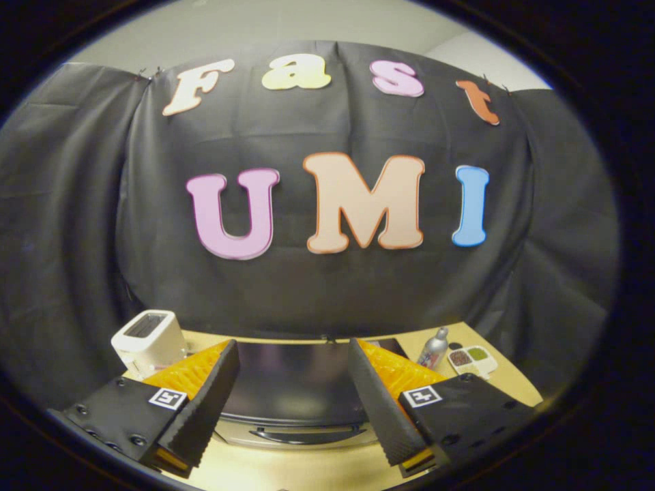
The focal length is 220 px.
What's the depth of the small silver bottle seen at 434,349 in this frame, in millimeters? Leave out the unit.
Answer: 436
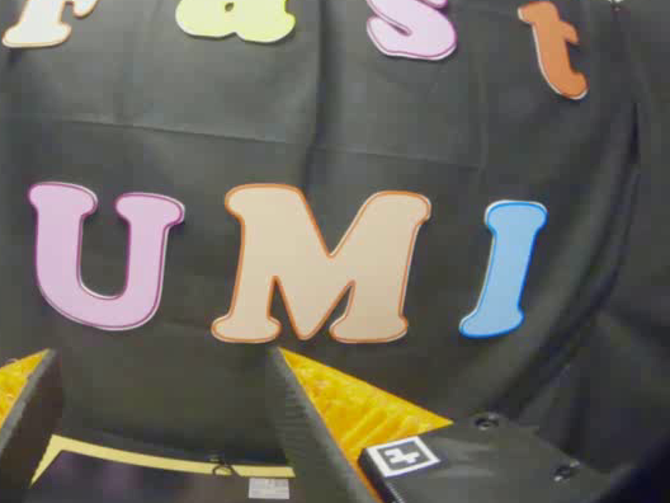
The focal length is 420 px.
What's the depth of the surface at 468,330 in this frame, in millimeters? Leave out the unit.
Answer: 848
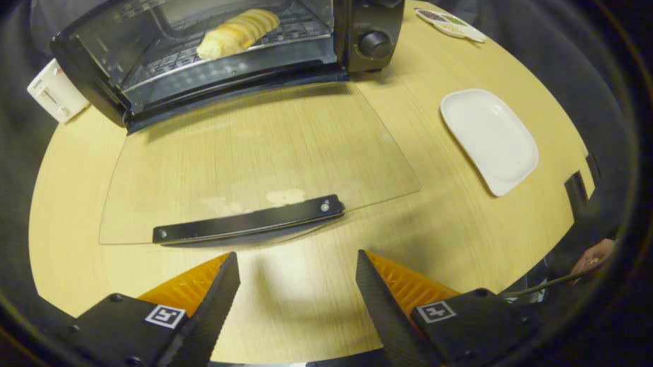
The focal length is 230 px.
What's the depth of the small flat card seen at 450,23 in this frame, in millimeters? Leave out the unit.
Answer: 370
